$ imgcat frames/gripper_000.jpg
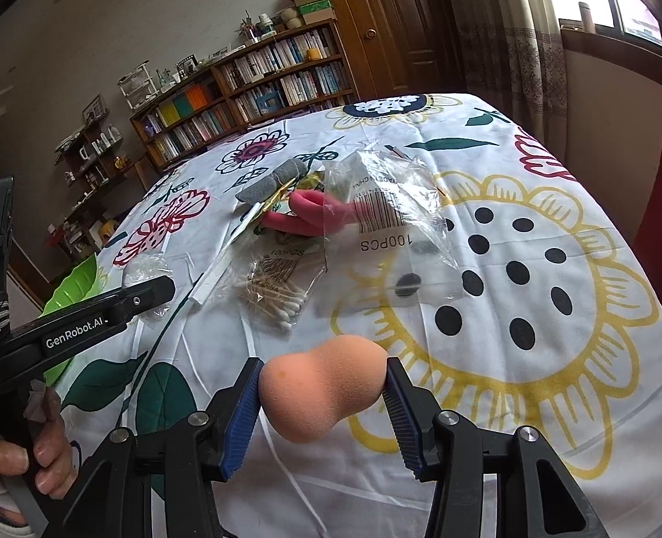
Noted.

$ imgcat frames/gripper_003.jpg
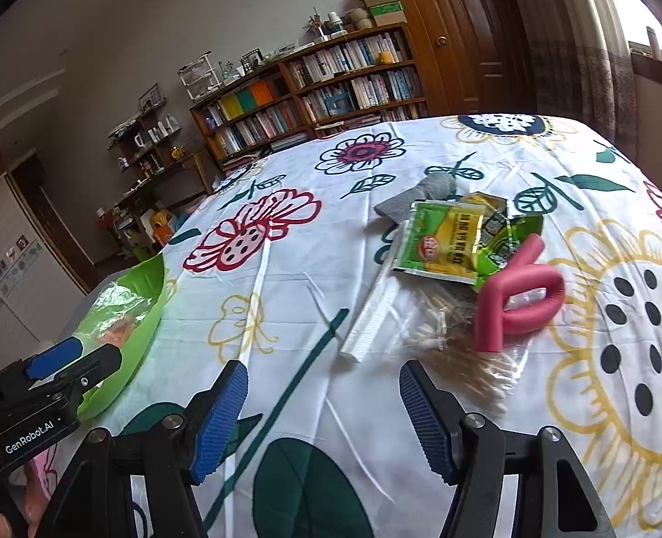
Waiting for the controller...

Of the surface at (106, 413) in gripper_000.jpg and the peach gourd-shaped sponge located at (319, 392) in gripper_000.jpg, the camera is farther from the surface at (106, 413) in gripper_000.jpg.
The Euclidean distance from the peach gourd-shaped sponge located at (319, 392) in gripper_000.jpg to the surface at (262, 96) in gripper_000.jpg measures 78.6 inches.
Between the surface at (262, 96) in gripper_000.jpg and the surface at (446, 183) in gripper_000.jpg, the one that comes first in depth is the surface at (446, 183) in gripper_000.jpg.
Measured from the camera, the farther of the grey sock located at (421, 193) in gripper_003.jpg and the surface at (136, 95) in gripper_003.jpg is the surface at (136, 95) in gripper_003.jpg.
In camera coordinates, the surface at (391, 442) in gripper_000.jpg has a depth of 4.7 inches.
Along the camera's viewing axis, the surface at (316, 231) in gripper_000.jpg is 8.8 inches out.
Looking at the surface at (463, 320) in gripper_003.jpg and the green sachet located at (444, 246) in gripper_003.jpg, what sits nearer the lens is the surface at (463, 320) in gripper_003.jpg.
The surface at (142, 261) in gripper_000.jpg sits 6.8 inches from the camera.
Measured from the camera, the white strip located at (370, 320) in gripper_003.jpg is 6.9 inches away.
